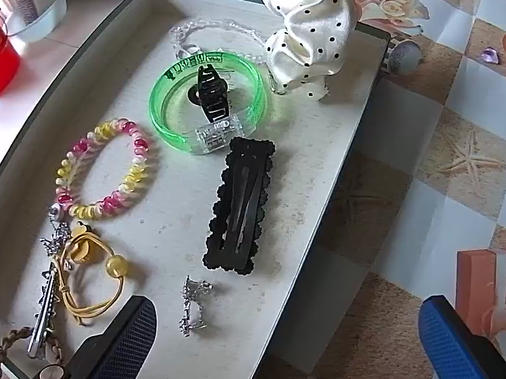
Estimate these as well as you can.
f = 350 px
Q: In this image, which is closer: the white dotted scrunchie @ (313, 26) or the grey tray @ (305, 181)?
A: The nearer one is the white dotted scrunchie.
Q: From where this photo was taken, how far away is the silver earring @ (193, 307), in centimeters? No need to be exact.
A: The camera is 19cm from the silver earring @ (193, 307).
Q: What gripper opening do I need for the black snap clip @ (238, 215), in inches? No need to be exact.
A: 1in
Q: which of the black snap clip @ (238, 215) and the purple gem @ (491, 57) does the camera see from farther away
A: That's the purple gem.
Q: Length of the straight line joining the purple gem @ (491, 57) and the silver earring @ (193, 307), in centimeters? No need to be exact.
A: It's about 30cm.
